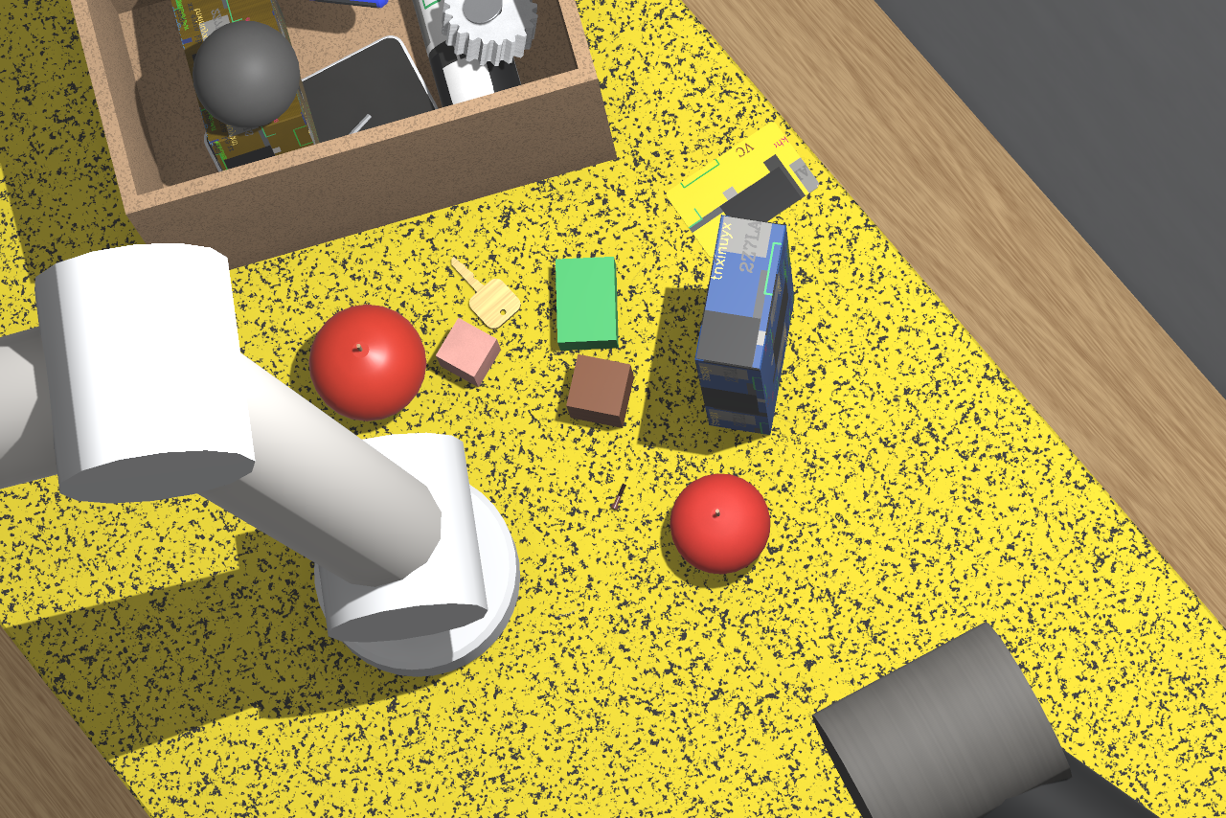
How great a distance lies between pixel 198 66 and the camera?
254.4 centimetres

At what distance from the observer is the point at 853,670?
258.5 centimetres

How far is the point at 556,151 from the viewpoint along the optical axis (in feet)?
8.610

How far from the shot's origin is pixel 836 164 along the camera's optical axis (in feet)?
11.501

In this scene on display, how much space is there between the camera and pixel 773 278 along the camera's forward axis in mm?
2464

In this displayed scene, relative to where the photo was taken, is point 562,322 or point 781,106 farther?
point 781,106

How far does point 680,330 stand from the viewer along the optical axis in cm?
264.3

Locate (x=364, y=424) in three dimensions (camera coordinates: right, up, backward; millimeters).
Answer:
(-160, -10, -2644)

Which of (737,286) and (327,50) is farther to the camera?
(327,50)

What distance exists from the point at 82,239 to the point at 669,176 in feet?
1.267

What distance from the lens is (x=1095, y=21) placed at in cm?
296.4

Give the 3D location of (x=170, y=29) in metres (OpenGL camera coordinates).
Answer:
(-0.293, 0.251, -2.712)

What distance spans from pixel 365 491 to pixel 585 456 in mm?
355

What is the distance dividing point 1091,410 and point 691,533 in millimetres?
953

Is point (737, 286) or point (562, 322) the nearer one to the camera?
point (737, 286)

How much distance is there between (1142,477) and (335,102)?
1.001m

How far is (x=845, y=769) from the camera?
6.869ft
